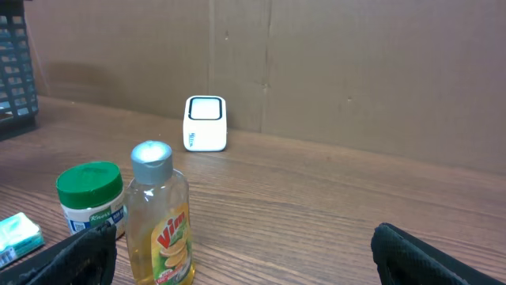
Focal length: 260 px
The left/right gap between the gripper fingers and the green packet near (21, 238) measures 25.9 cm left.
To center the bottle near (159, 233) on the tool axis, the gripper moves 7.9 cm left and 9.1 cm down.
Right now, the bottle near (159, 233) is 15.2 cm from the gripper tips.
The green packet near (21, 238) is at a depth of 28.7 cm.
